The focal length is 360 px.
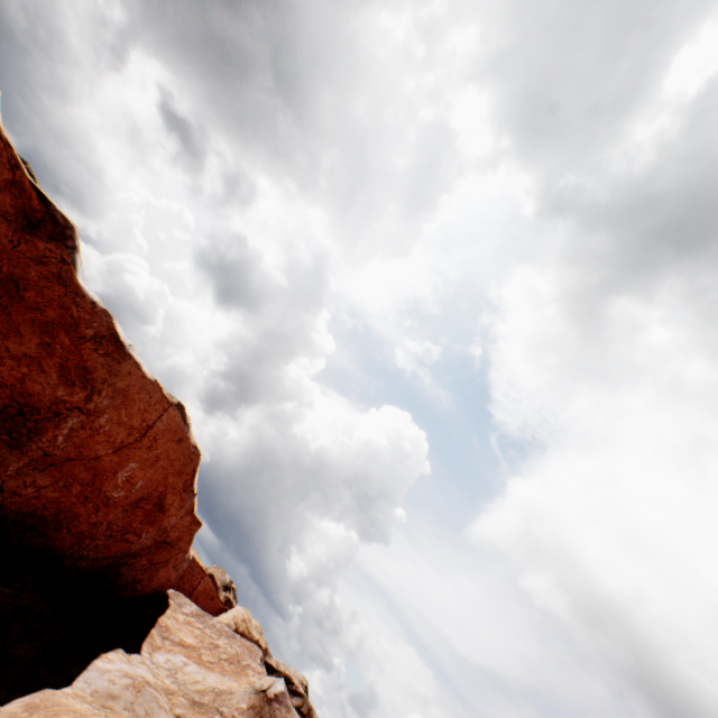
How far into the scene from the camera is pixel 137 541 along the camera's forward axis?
2142cm

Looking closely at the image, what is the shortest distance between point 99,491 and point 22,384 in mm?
6625

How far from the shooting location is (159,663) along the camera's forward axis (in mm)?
19906

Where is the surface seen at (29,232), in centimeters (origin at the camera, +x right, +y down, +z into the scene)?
(-1147, -440, 1251)

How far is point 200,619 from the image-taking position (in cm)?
2747

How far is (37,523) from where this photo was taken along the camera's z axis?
53.5 ft

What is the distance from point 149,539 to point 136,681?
922 centimetres

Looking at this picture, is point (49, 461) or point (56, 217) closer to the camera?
point (56, 217)

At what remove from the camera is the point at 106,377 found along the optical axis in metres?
14.1

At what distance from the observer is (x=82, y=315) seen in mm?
13250

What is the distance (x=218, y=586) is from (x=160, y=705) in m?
30.8

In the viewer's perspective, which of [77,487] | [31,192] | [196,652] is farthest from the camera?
[196,652]

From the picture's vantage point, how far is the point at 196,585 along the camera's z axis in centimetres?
3850

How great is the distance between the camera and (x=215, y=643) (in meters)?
25.3

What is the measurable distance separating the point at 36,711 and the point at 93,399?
9.33 m

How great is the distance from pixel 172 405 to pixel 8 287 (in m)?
7.48

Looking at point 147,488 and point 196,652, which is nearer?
point 147,488

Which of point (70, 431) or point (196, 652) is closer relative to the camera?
point (70, 431)

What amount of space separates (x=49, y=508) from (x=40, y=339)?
8.50m

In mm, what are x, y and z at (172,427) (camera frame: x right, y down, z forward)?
(-9309, 3438, 17891)

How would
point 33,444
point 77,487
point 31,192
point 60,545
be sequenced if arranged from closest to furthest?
point 31,192 → point 33,444 → point 77,487 → point 60,545

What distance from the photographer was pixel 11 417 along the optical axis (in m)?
13.4

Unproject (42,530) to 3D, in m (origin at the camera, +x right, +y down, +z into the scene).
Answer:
(-14.68, 7.92, 16.62)
